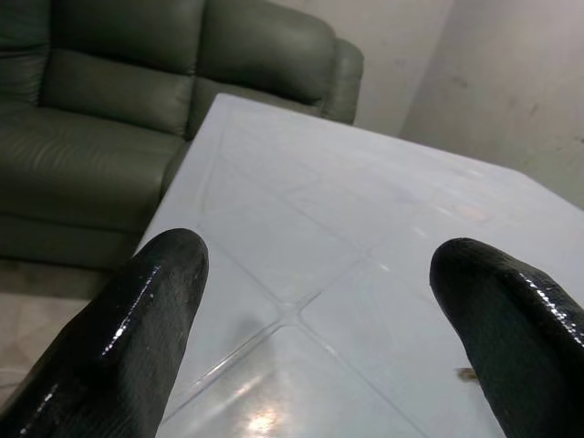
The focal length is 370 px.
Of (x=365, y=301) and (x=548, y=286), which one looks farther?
(x=365, y=301)

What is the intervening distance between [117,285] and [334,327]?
0.179 metres

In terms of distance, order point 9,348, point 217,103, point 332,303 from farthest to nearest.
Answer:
point 9,348, point 217,103, point 332,303

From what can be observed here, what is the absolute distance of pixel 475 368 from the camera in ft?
0.274

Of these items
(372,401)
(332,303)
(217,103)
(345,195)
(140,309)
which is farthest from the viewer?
(217,103)

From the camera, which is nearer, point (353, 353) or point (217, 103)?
point (353, 353)

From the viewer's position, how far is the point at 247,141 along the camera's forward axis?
1.729 feet

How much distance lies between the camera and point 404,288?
297 millimetres

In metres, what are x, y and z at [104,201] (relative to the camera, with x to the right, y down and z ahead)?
(-0.493, -0.047, 0.935)

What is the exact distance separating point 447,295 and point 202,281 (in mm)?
64

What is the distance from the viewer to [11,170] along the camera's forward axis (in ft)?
2.853

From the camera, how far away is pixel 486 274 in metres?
0.077

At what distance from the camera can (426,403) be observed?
197 millimetres

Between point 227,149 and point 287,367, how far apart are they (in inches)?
13.29

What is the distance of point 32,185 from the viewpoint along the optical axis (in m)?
0.887

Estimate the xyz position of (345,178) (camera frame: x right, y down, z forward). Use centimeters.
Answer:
(6.6, -5.7, 51.2)

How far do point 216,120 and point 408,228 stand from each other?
1.125 feet

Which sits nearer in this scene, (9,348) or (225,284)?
(225,284)

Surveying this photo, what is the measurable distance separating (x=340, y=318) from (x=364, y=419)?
0.230 ft

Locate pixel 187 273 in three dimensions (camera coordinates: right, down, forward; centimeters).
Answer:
(-2.6, 1.3, 8.6)

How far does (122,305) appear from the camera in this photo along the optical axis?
0.208 feet

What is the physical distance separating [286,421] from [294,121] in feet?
2.083

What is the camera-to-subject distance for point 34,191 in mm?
893
